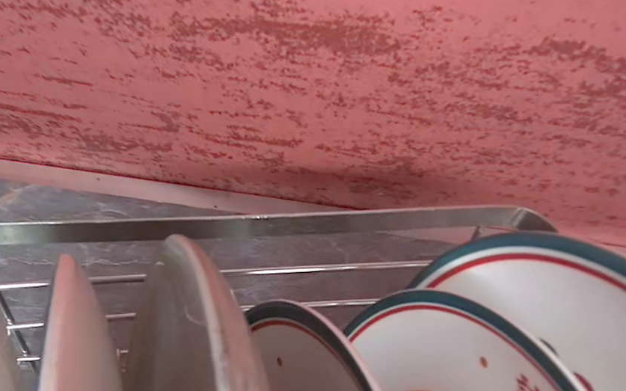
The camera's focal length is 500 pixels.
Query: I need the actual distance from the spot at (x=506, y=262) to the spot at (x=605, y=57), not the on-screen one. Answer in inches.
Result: 7 in
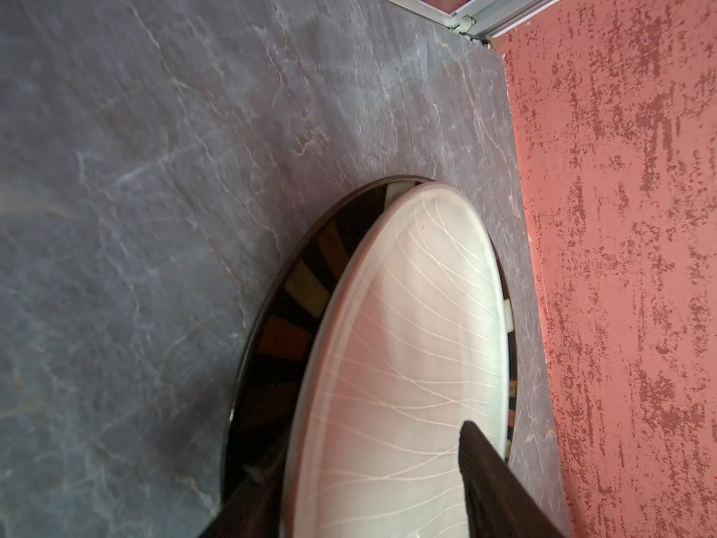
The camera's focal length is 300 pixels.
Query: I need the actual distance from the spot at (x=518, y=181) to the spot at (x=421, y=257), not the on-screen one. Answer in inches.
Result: 10 in
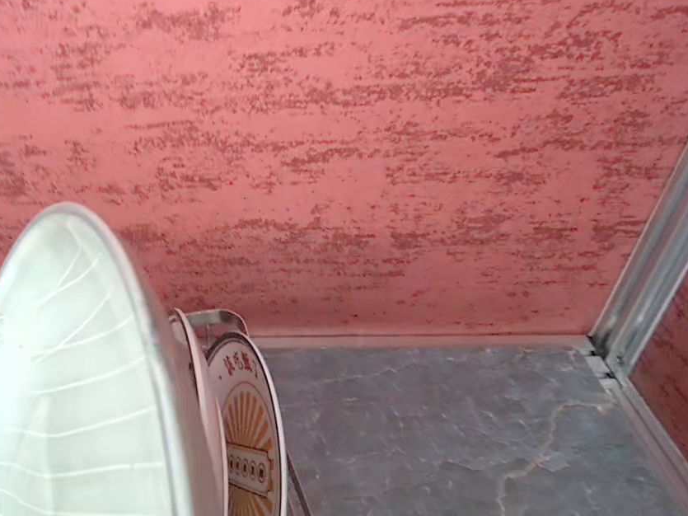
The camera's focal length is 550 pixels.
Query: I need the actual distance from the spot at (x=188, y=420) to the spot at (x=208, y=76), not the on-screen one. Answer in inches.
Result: 16 in
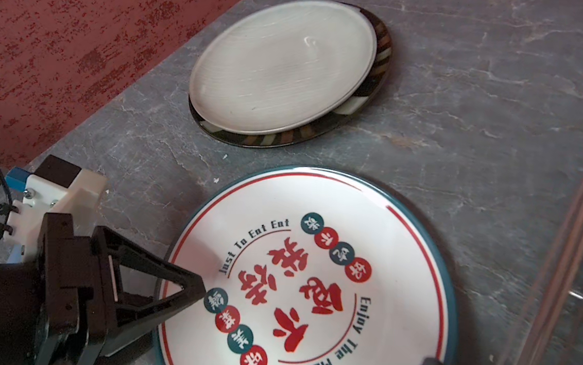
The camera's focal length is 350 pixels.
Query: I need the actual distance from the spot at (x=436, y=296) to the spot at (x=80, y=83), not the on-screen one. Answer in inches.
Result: 21 in
